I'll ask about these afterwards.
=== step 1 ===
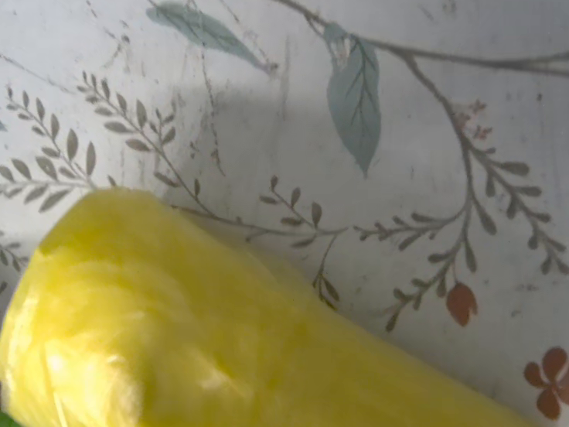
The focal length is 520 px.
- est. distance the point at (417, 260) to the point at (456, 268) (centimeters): 1.1
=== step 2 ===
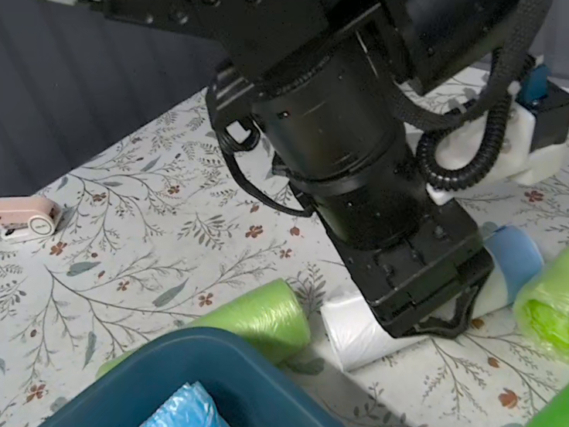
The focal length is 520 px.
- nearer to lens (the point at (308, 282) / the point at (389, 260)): point at (389, 260)
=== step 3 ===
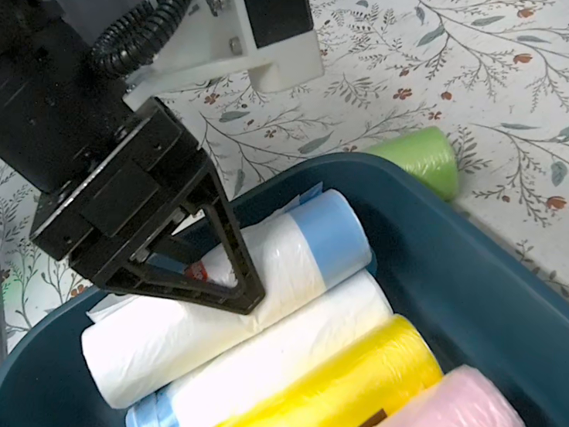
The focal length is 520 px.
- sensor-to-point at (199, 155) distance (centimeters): 21.1
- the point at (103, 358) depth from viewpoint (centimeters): 24.2
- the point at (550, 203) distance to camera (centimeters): 32.6
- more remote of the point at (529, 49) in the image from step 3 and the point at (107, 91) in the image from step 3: point at (529, 49) in the image from step 3
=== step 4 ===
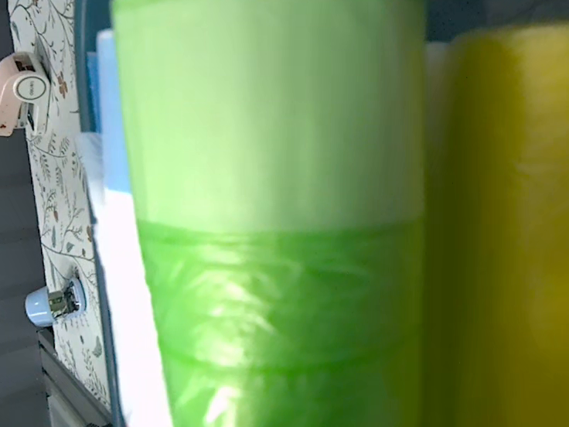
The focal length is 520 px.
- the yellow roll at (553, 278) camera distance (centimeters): 7.7
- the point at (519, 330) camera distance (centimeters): 8.1
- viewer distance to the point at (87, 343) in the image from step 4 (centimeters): 43.9
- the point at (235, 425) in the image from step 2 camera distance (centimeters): 33.0
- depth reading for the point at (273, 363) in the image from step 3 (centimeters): 25.9
